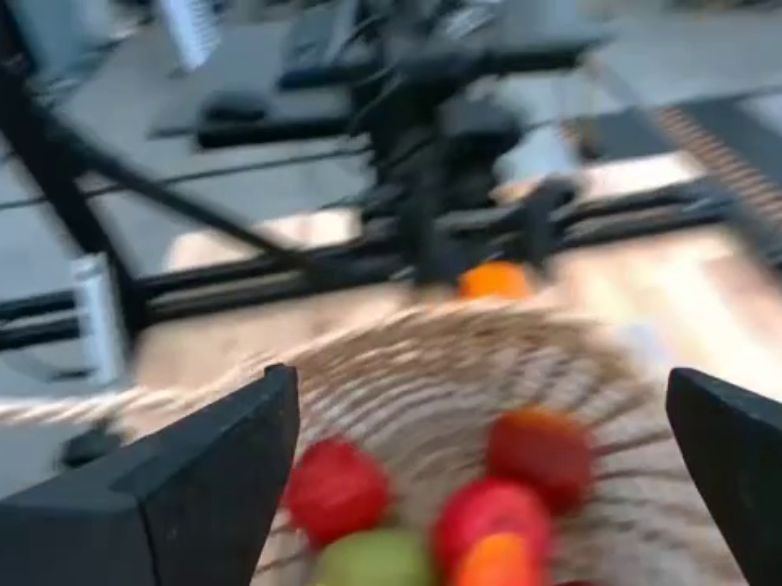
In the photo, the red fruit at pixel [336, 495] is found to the left of the gripper.
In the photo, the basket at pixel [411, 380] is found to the left of the gripper.
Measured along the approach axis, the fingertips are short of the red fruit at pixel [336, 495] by 19.4 centimetres.
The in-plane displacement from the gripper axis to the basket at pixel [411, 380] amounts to 3.4 centimetres to the left and 13.6 centimetres down.
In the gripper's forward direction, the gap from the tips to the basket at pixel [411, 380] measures 24.1 centimetres.
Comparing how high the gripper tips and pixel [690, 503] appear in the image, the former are higher.
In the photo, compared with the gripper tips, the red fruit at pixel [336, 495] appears lower.
